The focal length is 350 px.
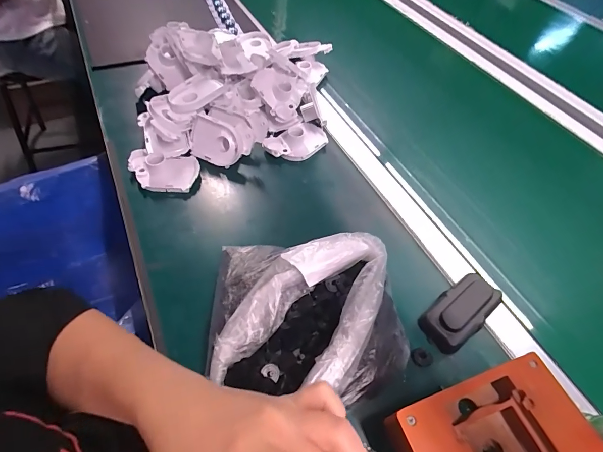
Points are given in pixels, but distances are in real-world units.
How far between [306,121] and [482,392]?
457mm

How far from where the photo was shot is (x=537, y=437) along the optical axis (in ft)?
0.939

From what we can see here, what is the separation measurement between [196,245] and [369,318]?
24.1 cm

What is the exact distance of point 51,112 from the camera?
56.39 inches

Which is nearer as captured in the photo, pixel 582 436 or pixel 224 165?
pixel 582 436

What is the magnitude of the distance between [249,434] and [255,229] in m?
0.324

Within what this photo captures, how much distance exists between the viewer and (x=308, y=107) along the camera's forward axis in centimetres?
56.9

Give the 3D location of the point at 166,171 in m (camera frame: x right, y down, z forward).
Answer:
(-0.194, -0.078, 0.497)

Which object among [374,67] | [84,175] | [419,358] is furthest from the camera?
[374,67]

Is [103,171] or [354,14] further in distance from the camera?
[354,14]

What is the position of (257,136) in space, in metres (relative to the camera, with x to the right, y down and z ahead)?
(-0.065, -0.134, 0.517)

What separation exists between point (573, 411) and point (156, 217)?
49.1 cm

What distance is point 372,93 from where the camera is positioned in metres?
1.263

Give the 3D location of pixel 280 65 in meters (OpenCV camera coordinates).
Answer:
(-0.036, -0.270, 0.579)

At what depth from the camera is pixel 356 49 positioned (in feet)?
3.781

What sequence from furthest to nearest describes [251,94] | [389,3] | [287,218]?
[389,3]
[251,94]
[287,218]

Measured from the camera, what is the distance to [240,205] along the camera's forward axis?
0.500 m

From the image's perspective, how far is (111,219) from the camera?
2.537 ft

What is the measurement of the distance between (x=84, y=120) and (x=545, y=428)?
1753 mm

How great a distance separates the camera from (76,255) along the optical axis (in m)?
0.815

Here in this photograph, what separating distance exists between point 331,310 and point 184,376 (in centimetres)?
18.9

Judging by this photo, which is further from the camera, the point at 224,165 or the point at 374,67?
the point at 374,67

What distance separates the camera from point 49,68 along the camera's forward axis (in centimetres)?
98.9
